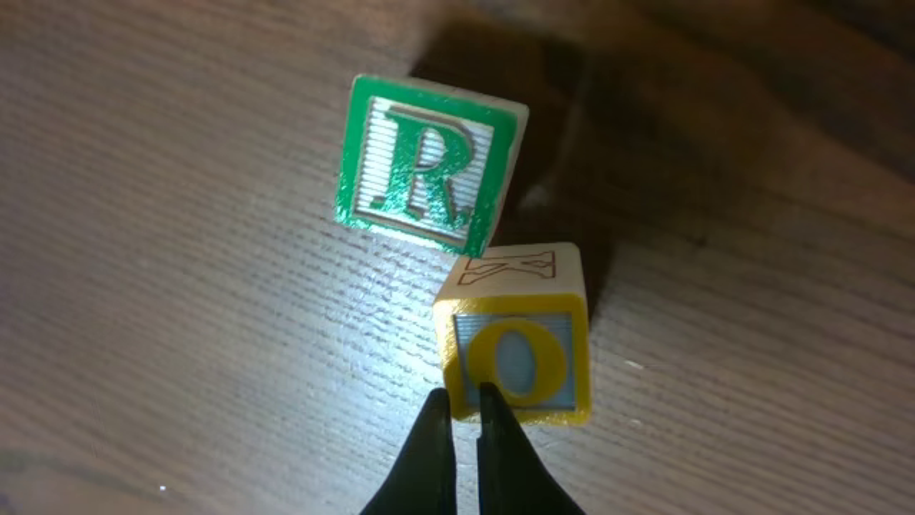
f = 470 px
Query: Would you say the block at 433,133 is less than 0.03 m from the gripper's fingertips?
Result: Nope.
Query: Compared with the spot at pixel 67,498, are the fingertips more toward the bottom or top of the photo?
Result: Top.
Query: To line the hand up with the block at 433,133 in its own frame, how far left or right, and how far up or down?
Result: 0.003 m to the left / 0.057 m up.
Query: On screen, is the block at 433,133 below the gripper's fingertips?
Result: Nope.
